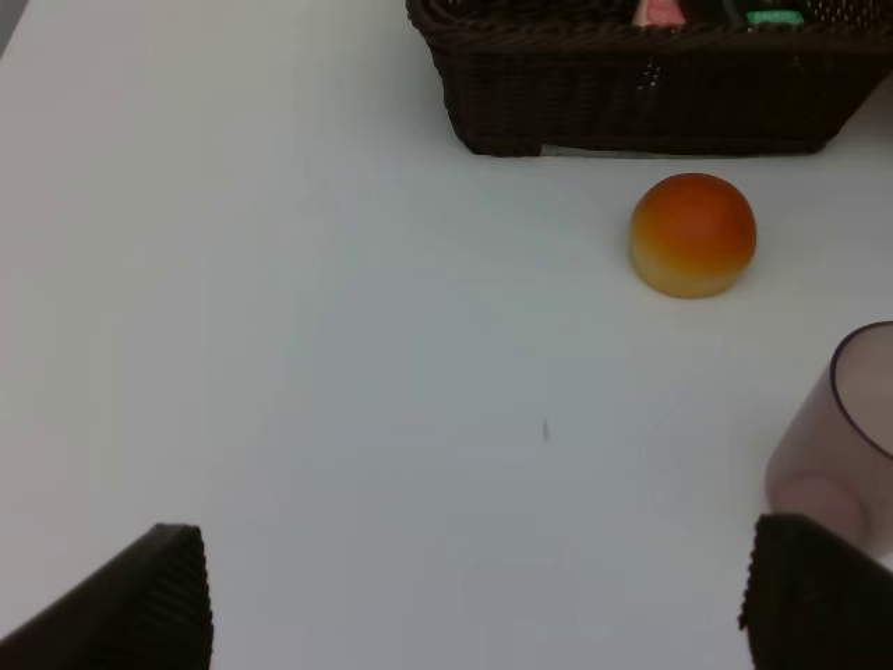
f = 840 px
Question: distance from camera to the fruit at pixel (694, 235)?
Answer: About 44 cm from the camera.

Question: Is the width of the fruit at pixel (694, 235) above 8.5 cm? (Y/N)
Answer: N

